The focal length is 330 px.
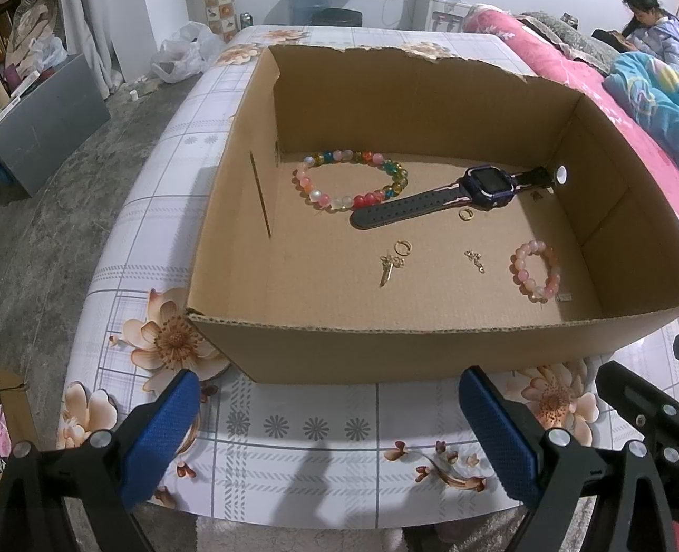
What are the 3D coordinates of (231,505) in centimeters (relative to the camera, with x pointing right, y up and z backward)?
(-6.5, -14.0, -15.3)

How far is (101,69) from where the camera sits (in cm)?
109.8

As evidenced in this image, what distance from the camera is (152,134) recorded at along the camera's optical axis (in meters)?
1.058

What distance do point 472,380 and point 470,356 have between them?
45 mm

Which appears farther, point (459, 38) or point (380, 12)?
point (380, 12)

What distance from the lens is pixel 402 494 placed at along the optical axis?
0.532 feet

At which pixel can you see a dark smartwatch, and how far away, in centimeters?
[482, 182], 26.7 centimeters

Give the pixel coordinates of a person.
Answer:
(656, 27)

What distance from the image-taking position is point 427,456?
0.174 metres

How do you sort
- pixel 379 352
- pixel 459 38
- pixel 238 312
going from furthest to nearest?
pixel 459 38
pixel 238 312
pixel 379 352

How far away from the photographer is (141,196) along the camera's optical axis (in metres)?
0.268

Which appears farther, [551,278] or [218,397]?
[551,278]

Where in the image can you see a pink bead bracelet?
(537,270)

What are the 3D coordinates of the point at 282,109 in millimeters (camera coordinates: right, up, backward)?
(-48, 144, -251)

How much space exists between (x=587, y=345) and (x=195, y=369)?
0.817 feet

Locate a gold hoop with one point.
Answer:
(466, 214)

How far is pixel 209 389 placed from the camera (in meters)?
0.189

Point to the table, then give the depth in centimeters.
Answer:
(308,454), 17.4 centimeters

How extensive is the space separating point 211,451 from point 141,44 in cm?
193.1

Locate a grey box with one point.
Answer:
(49, 122)

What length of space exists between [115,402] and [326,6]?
2.158 meters

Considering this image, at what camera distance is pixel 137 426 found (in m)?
0.067

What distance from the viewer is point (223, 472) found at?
0.536ft
